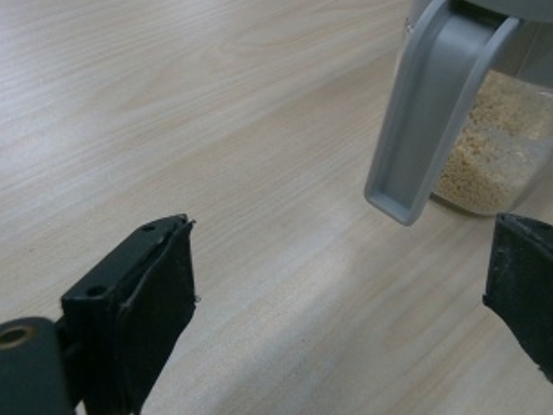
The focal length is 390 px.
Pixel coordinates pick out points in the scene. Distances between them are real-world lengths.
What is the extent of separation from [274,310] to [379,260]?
0.154ft

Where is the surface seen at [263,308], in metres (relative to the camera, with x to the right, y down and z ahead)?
(-0.004, 0.037, 0.145)

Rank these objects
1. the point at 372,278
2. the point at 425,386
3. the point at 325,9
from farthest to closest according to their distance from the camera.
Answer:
the point at 325,9, the point at 372,278, the point at 425,386

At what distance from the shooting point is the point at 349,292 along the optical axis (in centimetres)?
14.8

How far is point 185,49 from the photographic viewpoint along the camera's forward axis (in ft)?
0.824

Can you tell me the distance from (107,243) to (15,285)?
34mm

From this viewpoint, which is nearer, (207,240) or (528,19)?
(528,19)

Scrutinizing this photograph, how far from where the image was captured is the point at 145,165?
189 millimetres

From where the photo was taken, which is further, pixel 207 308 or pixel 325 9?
pixel 325 9

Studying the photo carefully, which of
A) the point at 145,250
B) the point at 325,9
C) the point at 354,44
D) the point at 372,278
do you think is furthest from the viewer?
the point at 325,9

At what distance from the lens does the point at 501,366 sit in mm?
129

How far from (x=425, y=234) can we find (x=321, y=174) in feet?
0.179

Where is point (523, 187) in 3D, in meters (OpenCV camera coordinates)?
(0.102, -0.008, 0.154)

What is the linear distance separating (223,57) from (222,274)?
5.92 inches

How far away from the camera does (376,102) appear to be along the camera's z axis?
21.8cm

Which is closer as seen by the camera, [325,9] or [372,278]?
[372,278]

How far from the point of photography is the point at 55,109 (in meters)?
0.215

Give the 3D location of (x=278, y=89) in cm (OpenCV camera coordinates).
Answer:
(0.1, -6.7, 22.6)

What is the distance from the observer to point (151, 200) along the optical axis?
0.177 m

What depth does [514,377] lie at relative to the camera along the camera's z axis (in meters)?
0.127

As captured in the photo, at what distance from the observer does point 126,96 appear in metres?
0.222

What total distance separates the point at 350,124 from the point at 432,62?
0.335 ft
